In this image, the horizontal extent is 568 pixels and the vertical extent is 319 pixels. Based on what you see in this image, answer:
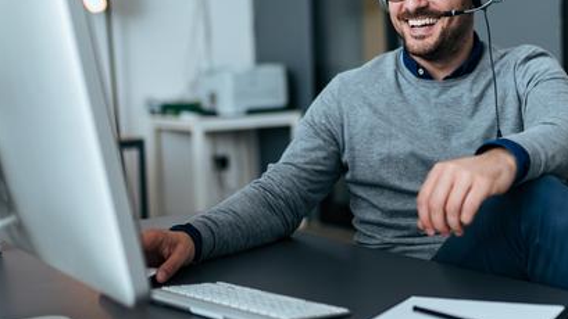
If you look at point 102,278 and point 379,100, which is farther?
point 379,100

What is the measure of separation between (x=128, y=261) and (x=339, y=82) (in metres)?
1.12

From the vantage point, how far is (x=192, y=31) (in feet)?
17.5

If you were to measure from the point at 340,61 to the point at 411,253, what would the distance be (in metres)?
3.56

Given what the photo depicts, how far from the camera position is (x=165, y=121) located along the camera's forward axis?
4975 mm

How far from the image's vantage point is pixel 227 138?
217 inches

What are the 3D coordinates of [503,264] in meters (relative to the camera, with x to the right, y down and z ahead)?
(0.29, 0.14, 1.25)

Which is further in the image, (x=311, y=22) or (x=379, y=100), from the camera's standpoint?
(x=311, y=22)

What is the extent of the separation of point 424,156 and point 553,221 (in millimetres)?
581

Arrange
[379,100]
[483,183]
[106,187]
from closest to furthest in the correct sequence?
[106,187] < [483,183] < [379,100]

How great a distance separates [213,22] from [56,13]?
4732 millimetres

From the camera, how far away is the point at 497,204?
1240 millimetres

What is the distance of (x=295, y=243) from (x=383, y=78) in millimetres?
488

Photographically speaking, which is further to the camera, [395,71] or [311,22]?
[311,22]

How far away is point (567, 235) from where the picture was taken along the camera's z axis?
3.64ft

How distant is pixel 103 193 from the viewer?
2.45ft

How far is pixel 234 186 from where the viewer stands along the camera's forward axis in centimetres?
552

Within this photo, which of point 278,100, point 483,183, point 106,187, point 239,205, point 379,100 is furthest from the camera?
point 278,100

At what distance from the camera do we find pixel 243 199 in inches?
58.5

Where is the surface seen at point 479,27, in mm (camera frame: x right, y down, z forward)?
(854, -578, 4032)

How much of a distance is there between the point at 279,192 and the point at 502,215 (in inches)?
17.7

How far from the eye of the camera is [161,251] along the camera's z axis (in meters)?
1.29

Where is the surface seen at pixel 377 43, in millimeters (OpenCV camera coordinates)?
(485, -605, 4850)
